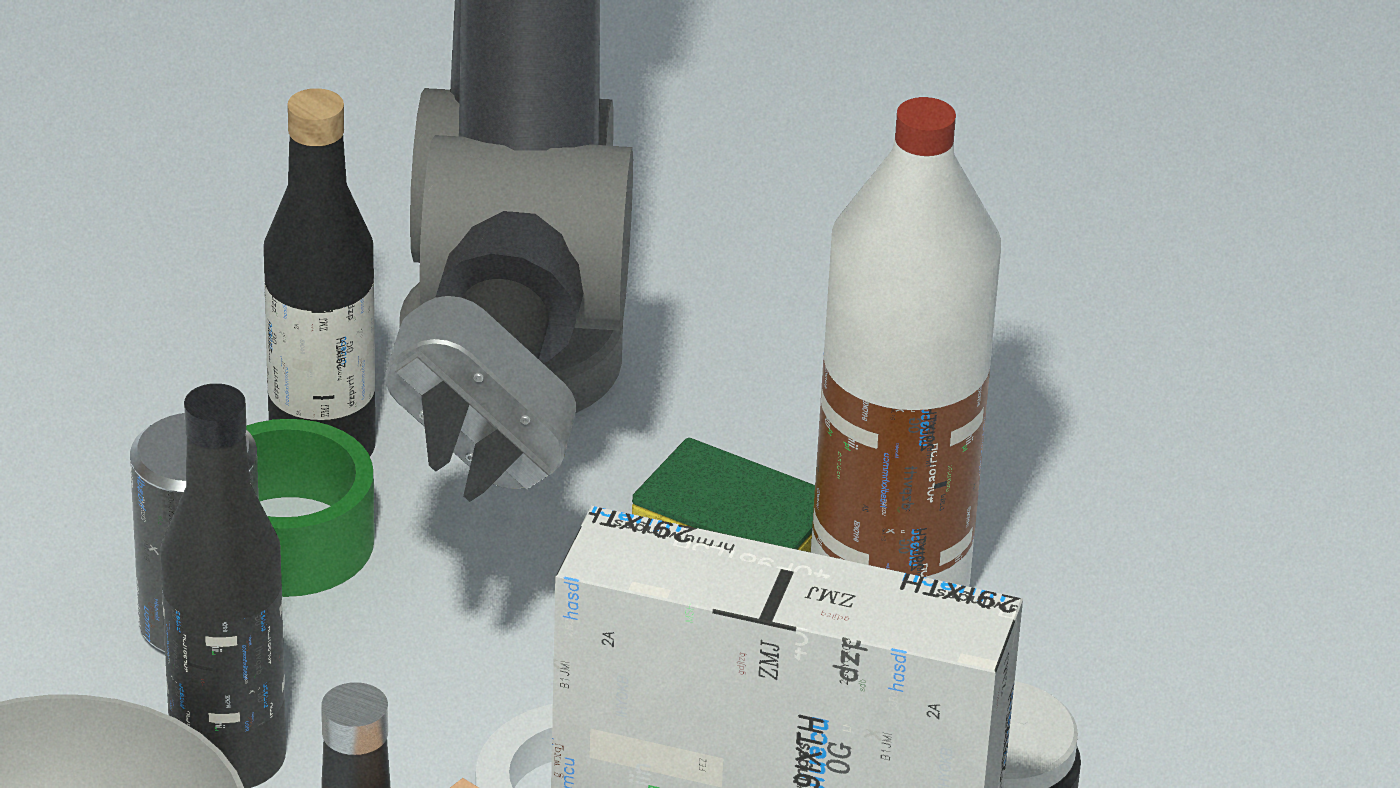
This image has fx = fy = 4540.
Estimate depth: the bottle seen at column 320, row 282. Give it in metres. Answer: About 2.46 meters
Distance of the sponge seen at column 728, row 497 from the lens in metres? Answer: About 2.50 meters
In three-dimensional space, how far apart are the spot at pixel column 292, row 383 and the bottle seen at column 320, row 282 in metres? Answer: About 0.07 meters
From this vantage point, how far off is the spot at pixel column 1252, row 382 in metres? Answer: About 2.64 meters
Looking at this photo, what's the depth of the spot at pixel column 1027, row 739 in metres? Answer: About 2.19 meters
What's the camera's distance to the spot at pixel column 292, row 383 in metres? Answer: About 2.51 meters
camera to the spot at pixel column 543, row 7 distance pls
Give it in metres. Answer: About 2.44 meters
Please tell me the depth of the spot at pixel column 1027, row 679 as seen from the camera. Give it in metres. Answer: About 2.43 meters
